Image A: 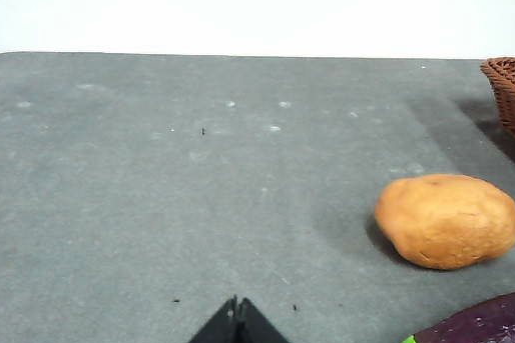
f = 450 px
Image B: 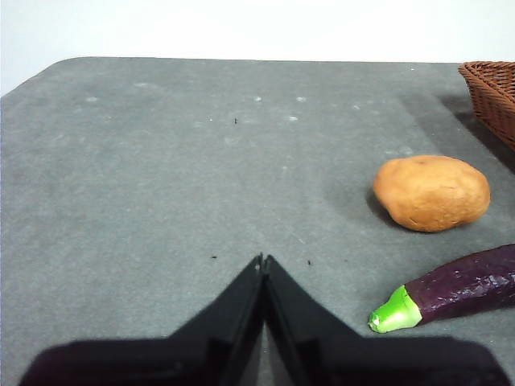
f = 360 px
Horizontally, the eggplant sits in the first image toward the right.
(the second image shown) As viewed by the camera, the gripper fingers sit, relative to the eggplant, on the left.
